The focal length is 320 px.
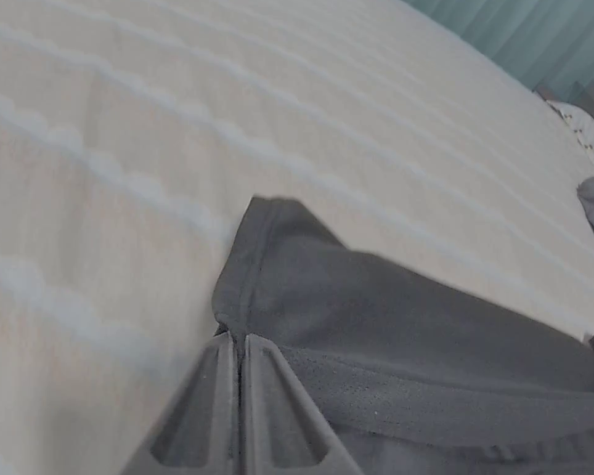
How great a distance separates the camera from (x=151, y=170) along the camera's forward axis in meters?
0.170

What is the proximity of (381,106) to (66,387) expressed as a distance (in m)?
0.367

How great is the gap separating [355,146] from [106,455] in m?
0.269

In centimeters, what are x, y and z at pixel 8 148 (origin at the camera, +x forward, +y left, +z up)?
(12.7, 15.9, 4.4)

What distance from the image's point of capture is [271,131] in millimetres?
235

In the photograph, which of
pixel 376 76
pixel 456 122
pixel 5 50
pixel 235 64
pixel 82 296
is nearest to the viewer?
pixel 82 296

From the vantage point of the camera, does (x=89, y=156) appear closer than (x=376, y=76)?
Yes

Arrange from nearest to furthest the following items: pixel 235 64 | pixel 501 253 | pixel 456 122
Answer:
pixel 235 64, pixel 501 253, pixel 456 122

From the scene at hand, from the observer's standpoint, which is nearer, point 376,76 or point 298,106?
point 298,106

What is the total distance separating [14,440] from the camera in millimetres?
82

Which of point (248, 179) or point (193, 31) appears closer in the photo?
point (248, 179)

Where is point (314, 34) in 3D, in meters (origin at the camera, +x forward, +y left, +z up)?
(0.381, -0.033, 0.271)

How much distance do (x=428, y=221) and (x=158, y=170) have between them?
21.7 centimetres

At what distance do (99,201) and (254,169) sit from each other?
102 mm

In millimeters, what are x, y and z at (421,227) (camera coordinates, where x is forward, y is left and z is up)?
(260, -102, 6)

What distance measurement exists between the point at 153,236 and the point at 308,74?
0.245m

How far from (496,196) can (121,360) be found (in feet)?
1.333

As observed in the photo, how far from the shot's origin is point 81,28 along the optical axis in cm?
19.9

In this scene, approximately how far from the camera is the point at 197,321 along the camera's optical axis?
14.5 centimetres

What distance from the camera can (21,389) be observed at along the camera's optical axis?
0.304 ft

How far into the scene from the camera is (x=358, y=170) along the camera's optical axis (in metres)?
0.258

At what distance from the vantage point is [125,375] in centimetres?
11.9

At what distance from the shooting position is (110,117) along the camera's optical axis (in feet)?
0.564
